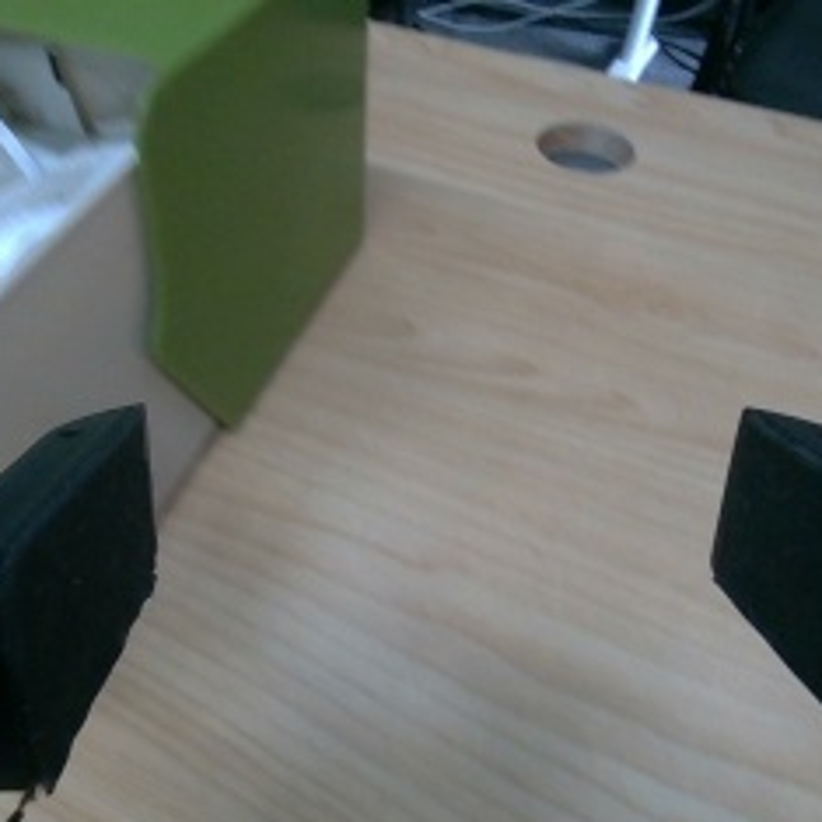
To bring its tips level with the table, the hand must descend 11.6 centimeters.
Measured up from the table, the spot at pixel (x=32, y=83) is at 9.9 centimeters.
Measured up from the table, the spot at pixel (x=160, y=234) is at 9.5 centimeters.
